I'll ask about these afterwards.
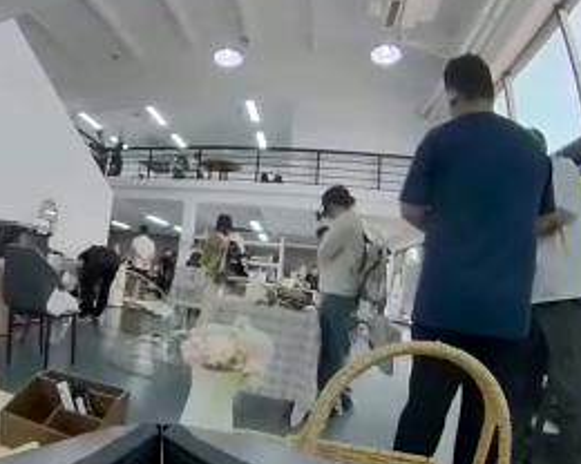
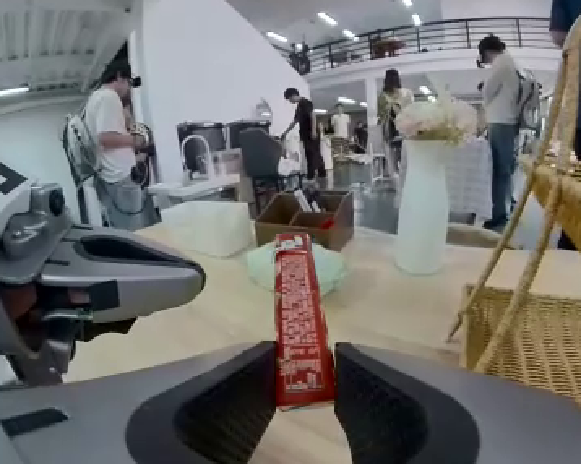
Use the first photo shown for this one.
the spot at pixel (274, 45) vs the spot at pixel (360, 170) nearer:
the spot at pixel (274, 45)
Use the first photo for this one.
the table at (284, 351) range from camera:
1.83m
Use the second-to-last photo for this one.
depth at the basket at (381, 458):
0.30m
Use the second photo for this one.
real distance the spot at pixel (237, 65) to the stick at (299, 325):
3.76m
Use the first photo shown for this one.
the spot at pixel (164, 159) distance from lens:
6.12m
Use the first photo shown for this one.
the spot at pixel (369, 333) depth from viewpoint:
2.04m
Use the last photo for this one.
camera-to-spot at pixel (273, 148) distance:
1.82m
